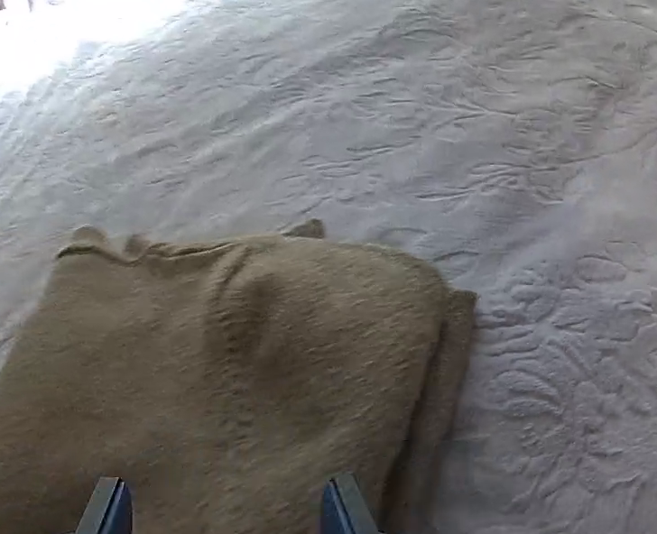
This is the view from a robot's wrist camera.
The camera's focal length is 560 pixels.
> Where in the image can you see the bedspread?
(644,279)
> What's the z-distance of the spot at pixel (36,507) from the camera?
0.153 m
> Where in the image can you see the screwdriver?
This photo doesn't show any screwdriver.
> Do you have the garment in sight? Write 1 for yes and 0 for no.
1
